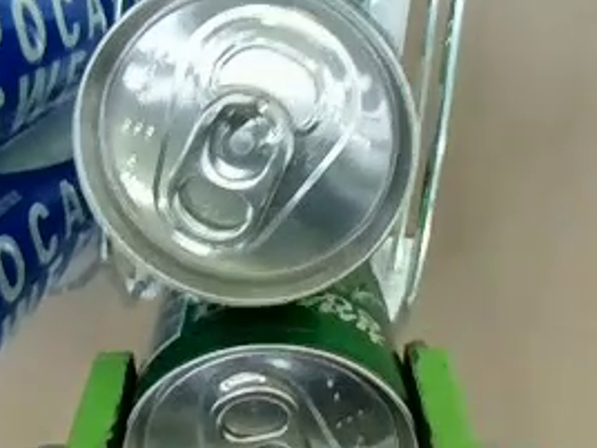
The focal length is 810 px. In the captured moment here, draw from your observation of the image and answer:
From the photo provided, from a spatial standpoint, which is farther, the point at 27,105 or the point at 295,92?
the point at 27,105

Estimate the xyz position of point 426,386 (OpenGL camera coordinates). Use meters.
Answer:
(0.021, -0.027, -0.130)

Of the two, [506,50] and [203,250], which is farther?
[506,50]

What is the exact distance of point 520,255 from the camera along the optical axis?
0.271 meters

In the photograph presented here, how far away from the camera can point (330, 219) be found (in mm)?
120

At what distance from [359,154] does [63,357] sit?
217mm

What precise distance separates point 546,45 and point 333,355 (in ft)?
0.540

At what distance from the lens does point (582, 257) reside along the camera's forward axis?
271 mm

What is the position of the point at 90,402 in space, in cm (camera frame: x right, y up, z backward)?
(-3.3, -2.9, -12.6)

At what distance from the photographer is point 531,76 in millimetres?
250

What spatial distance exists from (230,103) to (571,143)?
0.174 m

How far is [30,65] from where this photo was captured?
0.152 meters

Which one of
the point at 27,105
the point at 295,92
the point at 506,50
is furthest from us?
the point at 506,50

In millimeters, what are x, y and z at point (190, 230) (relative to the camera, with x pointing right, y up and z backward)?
(-16, -1, -121)

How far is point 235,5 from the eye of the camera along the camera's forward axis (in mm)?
112

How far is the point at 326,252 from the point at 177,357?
0.090ft

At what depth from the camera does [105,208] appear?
11.9cm

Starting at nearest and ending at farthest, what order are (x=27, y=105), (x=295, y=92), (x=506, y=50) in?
(x=295, y=92) → (x=27, y=105) → (x=506, y=50)

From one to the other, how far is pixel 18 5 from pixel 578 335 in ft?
0.726

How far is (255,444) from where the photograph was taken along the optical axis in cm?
12.3

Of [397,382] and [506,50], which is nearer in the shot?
[397,382]

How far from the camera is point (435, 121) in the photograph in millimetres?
255

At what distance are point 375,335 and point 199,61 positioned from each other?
5.4cm
